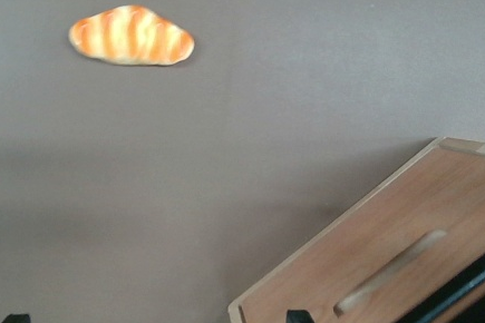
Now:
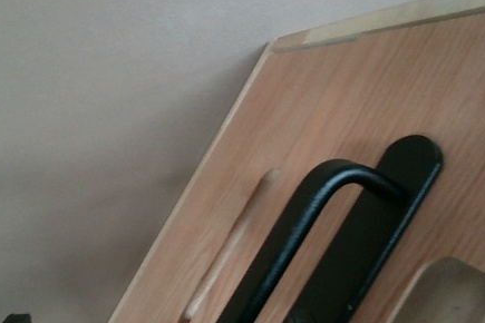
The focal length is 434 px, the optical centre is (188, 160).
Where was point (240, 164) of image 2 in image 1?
[402, 218]
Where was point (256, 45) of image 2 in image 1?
[426, 136]
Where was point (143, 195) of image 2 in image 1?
[302, 213]
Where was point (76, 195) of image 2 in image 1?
[257, 195]
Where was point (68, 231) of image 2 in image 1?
[241, 218]
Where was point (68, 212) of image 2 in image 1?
[246, 205]
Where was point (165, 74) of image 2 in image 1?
[353, 134]
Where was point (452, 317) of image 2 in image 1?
out of view
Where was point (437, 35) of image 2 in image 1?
out of view
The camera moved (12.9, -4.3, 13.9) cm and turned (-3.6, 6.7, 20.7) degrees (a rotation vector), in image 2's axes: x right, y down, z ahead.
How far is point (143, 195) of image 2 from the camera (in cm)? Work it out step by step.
In image 1: (302, 213)
Lens distortion: small
With the camera's turn undone = (302, 213) rotated by (3.6, -6.7, -20.7) degrees = (256, 152)
Parallax in x = 256 − 143 = 113 px
Pixels from centre = 256 − 188 = 68 px
Depth = (focal length × move right − pixels from centre × move ahead) / parallax = (434 × 12.9 − 68 × 13.9) / 113 = (5598.6 − 945.2) / 113 = 4653.4 / 113 = 41.2 cm
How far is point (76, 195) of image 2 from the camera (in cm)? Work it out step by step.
In image 1: (257, 195)
Lens distortion: small
With the camera's turn undone = (257, 195) rotated by (3.6, -6.7, -20.7) degrees = (210, 151)
Parallax in x = 210 − 76 = 134 px
Pixels from centre = 210 − 188 = 22 px
Depth = (focal length × move right − pixels from centre × move ahead) / parallax = (434 × 12.9 − 22 × 13.9) / 134 = (5598.6 − 305.8) / 134 = 5292.8 / 134 = 39.5 cm
